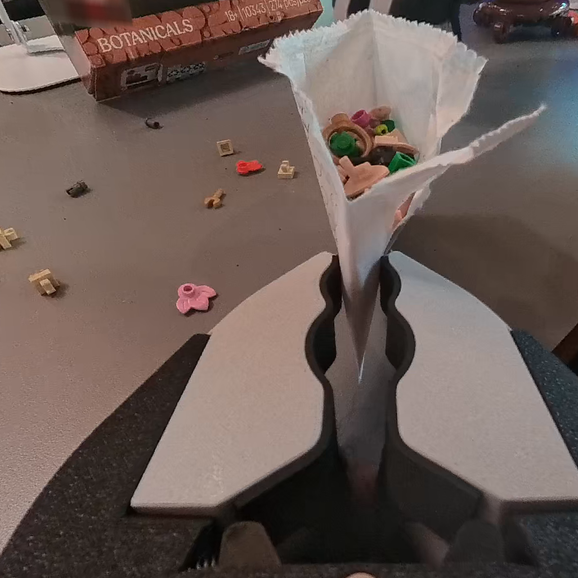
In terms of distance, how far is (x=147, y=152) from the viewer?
305 millimetres

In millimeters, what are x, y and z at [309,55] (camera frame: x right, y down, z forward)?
(9, -76, 149)

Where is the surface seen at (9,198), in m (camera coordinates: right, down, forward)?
(-0.150, -0.050, 0.283)

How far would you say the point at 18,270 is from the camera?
230 mm

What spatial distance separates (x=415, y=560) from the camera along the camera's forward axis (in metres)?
0.111

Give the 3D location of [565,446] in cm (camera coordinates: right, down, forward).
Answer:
(4.4, 2.5, 6.4)

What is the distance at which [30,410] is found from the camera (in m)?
0.168

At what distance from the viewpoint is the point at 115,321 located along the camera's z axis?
19.3 centimetres

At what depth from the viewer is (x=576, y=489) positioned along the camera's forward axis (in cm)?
5.8

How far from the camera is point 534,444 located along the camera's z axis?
0.215 feet

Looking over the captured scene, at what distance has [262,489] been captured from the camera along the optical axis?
67 mm

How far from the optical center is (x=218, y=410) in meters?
0.081
